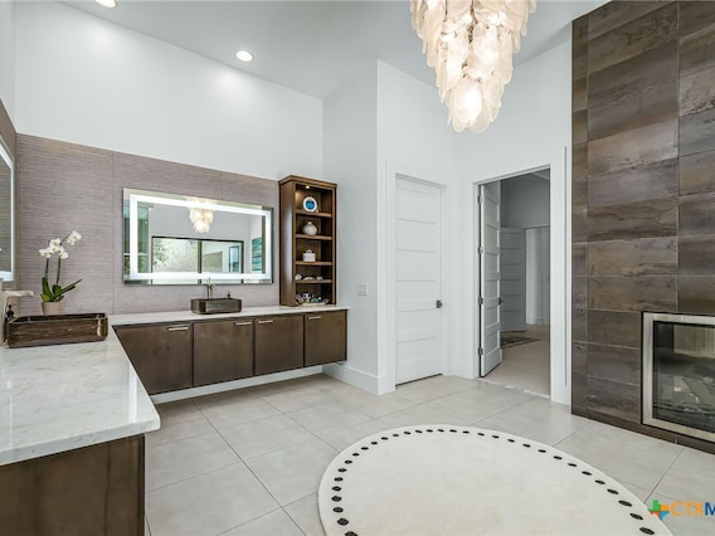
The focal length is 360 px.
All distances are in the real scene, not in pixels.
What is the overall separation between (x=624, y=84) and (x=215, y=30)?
12.5 ft

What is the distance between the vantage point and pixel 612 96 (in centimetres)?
326

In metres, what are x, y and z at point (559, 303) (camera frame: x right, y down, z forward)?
(2.06, 0.37, 3.73)

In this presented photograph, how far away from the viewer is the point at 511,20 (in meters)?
2.28

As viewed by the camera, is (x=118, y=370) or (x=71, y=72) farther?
(x=71, y=72)

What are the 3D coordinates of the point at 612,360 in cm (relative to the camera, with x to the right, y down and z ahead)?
(224, 82, 322)

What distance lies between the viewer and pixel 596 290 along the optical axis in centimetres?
332

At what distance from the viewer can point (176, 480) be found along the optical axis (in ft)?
7.46

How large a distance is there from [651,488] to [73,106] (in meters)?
5.29

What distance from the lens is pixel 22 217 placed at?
117 inches

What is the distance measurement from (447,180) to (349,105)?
157 cm

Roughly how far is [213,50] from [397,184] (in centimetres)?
247

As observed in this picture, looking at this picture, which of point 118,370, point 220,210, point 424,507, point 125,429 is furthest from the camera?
point 220,210

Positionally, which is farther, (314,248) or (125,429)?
(314,248)

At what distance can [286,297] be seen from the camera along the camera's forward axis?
14.4ft

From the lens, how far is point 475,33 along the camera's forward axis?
7.53 feet

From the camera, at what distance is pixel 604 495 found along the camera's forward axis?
82.7 inches

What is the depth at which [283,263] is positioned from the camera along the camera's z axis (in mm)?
4452

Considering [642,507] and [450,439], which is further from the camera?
[450,439]

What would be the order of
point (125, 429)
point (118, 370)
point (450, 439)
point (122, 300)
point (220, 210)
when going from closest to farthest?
point (125, 429) → point (118, 370) → point (450, 439) → point (122, 300) → point (220, 210)

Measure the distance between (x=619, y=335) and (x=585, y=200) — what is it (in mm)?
1242

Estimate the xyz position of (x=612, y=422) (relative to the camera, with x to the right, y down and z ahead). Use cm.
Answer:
(222, 135, 319)

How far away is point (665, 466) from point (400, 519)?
1.98 metres
